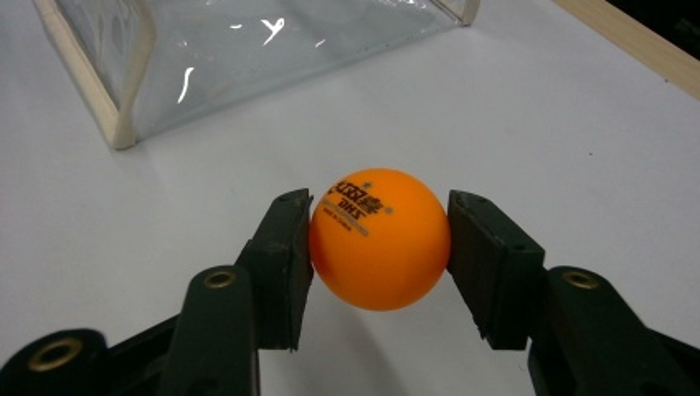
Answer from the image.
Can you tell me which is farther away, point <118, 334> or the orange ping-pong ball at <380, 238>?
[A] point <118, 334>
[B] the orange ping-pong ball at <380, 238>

[A] point <118, 334>

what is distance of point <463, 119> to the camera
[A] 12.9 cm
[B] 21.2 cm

[B] 21.2 cm

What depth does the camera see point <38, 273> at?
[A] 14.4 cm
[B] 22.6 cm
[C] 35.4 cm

[A] 14.4 cm

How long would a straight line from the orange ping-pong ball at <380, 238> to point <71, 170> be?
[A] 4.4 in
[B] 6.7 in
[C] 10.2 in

[B] 6.7 in

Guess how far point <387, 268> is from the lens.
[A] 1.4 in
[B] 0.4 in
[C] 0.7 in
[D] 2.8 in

[D] 2.8 in

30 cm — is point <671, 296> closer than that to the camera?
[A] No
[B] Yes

[B] Yes

